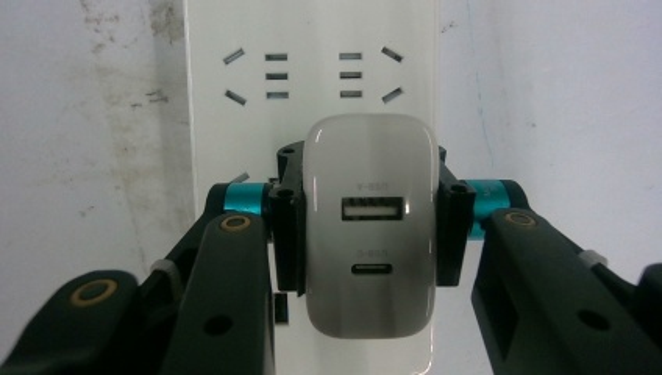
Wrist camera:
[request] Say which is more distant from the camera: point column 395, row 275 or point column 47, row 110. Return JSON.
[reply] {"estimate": "point column 47, row 110"}
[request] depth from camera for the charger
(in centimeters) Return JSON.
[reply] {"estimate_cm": 8.9}
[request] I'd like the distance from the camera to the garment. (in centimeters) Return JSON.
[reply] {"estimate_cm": null}
